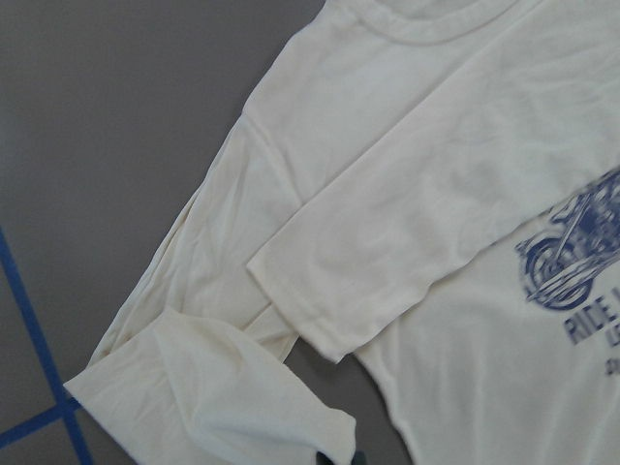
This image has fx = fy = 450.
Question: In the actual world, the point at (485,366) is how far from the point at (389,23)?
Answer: Just about 264 millimeters.

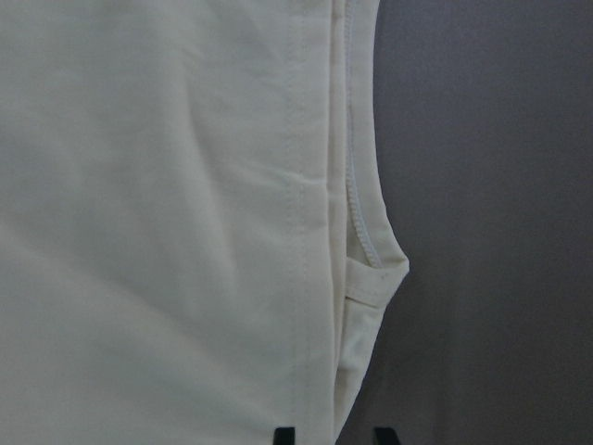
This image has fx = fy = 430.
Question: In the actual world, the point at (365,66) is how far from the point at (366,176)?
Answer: Just about 55 millimeters.

